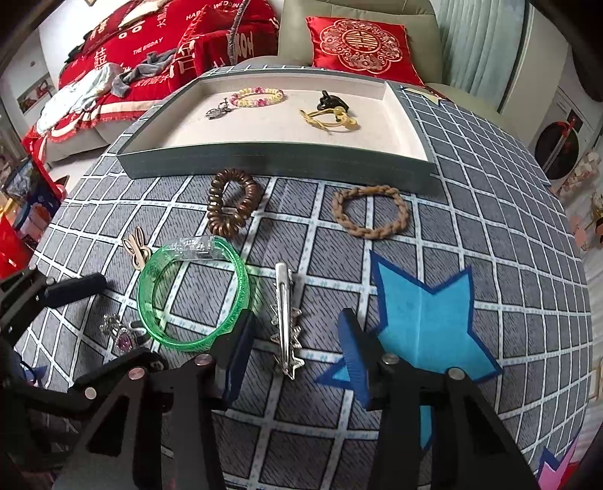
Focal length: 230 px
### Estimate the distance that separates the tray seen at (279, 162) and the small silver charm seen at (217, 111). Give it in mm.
150

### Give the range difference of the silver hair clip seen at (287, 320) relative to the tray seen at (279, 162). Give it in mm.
-47

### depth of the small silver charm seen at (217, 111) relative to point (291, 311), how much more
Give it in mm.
109

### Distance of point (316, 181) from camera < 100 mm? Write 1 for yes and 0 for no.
0

